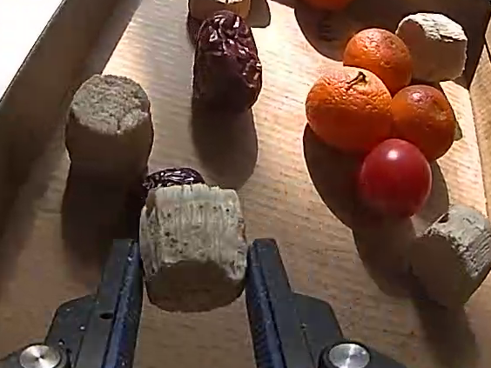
- After rotating the picture half a turn, is the dark date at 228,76 on the right or left of the red tomato at 393,179?
- right
- Turn the photo upside down with a half-turn. Is the red tomato at 393,179 then to the right or left of the dark date?
- left
